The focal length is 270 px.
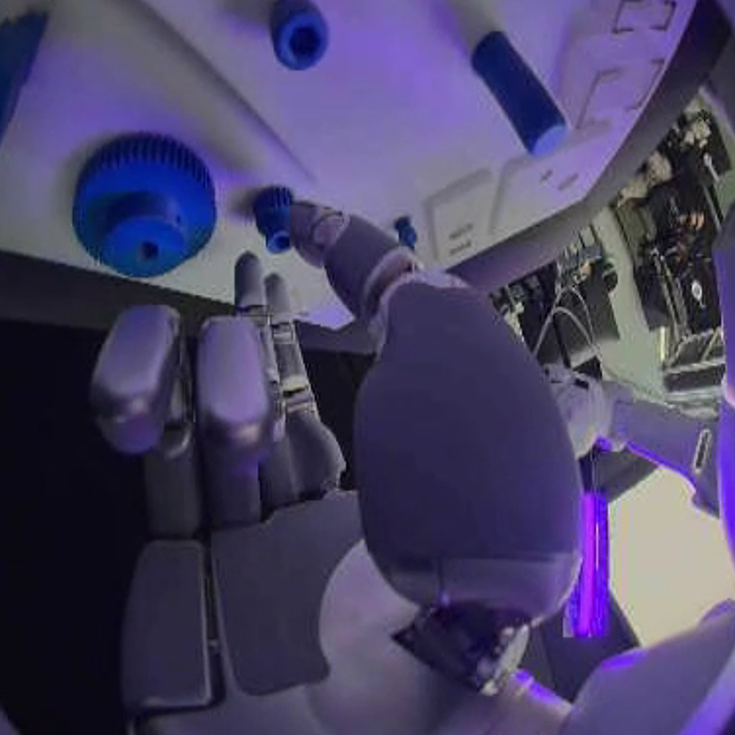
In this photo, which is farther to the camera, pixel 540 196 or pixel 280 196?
pixel 540 196

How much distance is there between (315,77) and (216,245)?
96 mm

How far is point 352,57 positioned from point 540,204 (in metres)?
0.255

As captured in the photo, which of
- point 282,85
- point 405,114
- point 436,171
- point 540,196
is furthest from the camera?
point 540,196

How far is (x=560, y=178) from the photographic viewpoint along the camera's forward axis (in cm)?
17.9

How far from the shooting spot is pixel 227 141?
76mm

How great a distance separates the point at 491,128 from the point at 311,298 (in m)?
0.187

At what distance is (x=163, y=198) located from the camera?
2.67 inches

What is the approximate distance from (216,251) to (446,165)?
14.2cm

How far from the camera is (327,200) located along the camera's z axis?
133 mm

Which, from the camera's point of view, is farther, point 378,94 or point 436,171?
point 436,171

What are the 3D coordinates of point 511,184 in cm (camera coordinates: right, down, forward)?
(11.5, -11.1, 16.9)

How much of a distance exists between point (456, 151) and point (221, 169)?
0.400 ft

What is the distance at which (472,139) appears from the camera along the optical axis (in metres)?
0.118

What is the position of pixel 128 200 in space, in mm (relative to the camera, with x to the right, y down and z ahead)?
(-83, -46, 59)

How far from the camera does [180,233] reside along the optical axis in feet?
0.259

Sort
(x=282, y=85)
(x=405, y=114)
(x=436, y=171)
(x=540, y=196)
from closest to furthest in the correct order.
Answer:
(x=282, y=85), (x=405, y=114), (x=436, y=171), (x=540, y=196)

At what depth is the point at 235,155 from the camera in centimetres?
8.3

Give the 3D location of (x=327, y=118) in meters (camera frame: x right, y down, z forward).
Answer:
(-0.013, -0.073, 0.078)

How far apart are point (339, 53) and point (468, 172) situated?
0.411 ft

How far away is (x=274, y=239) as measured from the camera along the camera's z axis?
109mm

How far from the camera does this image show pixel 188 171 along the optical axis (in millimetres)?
69
